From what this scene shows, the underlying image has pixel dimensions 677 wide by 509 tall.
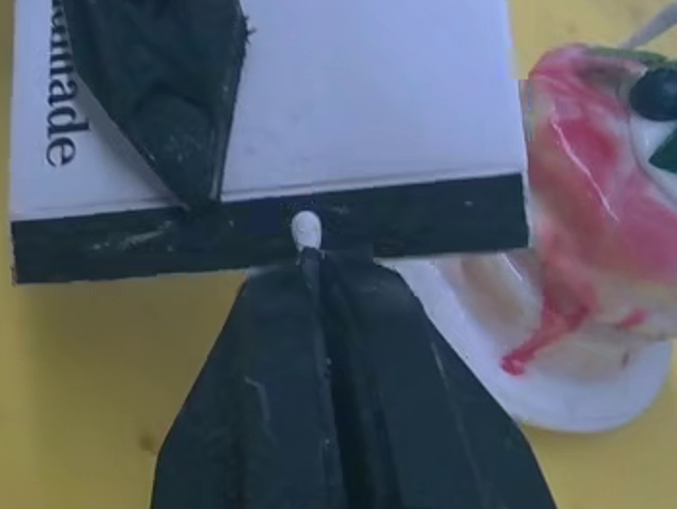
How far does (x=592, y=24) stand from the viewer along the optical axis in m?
0.37

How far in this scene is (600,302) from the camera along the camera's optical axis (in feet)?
0.66

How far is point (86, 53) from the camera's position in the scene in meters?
0.12

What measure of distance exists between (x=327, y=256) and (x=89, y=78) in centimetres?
5.2

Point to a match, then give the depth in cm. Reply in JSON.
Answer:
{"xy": [308, 231], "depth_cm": 11.1}

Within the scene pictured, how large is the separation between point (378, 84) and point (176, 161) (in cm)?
3.3

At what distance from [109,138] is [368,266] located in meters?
0.05

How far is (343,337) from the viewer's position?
7.8 centimetres

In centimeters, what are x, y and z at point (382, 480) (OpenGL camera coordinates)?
(0.3, -1.9, -6.5)

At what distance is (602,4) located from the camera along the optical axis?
1.251ft

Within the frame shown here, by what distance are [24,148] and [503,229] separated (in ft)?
0.26

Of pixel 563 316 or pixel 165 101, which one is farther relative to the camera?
pixel 563 316

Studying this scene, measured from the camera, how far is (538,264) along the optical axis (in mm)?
205

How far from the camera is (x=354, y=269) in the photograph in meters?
0.09

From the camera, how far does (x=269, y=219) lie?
115mm

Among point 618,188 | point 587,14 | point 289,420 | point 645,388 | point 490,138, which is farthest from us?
point 587,14

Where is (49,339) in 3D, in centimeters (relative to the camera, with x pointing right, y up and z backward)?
(-6.8, -2.0, -17.2)

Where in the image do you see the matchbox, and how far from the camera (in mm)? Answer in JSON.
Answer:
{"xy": [269, 47], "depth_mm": 118}

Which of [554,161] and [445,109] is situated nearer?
[445,109]
